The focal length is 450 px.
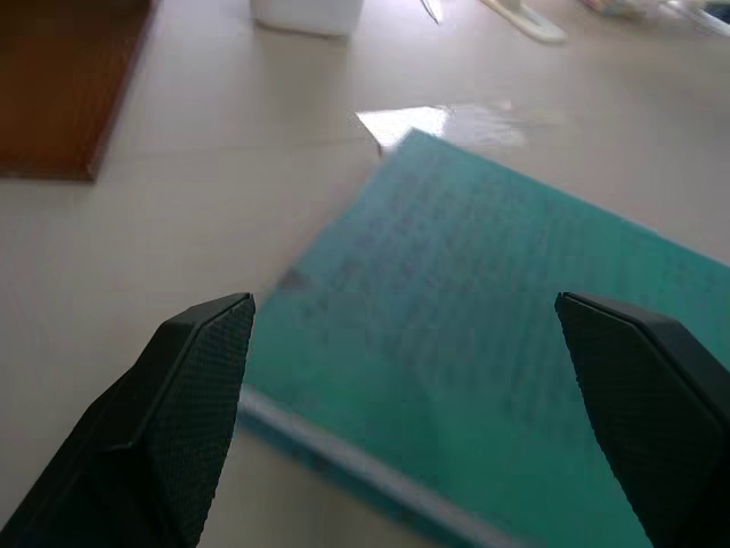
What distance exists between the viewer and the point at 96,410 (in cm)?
6.3

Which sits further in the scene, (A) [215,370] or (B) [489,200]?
(B) [489,200]

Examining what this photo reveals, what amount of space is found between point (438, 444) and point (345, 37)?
36.4 centimetres

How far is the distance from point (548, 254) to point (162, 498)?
0.603 ft

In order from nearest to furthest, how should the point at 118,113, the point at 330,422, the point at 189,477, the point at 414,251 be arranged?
the point at 189,477 → the point at 330,422 → the point at 414,251 → the point at 118,113

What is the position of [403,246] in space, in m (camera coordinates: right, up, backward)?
(0.015, 0.013, -0.182)

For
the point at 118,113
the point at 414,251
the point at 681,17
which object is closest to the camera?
the point at 414,251

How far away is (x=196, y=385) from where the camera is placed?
7.0 cm

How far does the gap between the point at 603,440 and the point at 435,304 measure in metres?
0.09

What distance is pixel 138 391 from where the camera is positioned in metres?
0.06

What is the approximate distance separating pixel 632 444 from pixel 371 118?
0.27 meters

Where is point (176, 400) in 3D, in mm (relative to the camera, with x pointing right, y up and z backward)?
(-27, -17, -63)

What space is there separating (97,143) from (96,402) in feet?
0.69

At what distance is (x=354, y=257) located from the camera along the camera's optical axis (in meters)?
0.17

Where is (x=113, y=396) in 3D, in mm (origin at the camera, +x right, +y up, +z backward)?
(-36, -17, -63)

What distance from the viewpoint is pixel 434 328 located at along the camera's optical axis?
0.16m

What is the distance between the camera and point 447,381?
0.14 metres

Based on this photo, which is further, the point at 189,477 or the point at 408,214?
the point at 408,214

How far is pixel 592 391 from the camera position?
8.5 centimetres

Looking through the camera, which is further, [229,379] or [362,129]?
[362,129]

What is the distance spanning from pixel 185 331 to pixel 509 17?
0.55m

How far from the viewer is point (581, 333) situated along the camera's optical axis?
0.09 m

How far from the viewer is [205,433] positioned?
7.3cm
